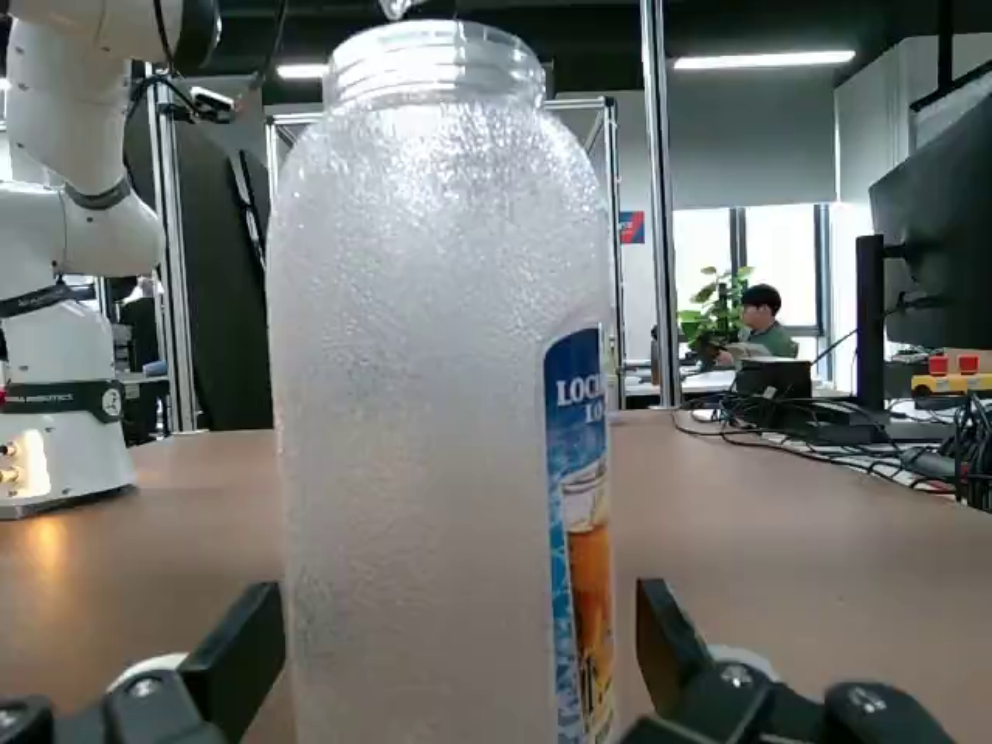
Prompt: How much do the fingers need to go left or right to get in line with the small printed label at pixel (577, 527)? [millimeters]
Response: right: 27 mm

